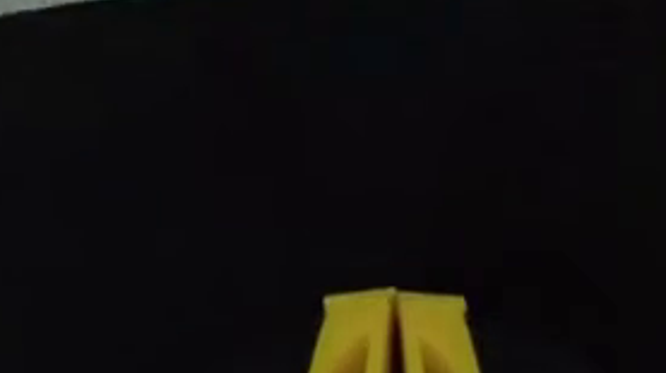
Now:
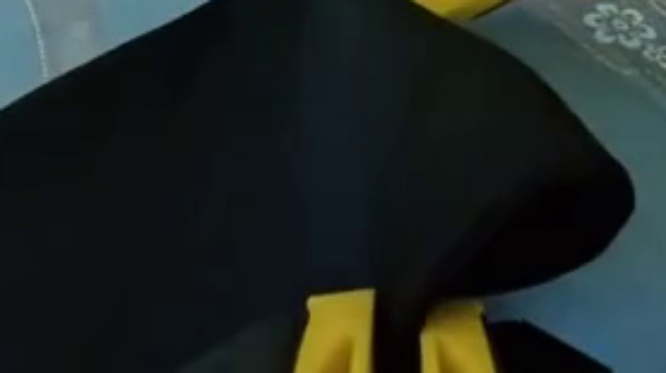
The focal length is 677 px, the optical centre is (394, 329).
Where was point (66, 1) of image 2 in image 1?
out of view
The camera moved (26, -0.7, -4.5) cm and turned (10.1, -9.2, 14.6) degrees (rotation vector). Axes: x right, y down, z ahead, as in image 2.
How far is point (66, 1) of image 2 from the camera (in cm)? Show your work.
Same point in image 1: out of view, so can't triangulate
Depth ≈ 42.2 cm
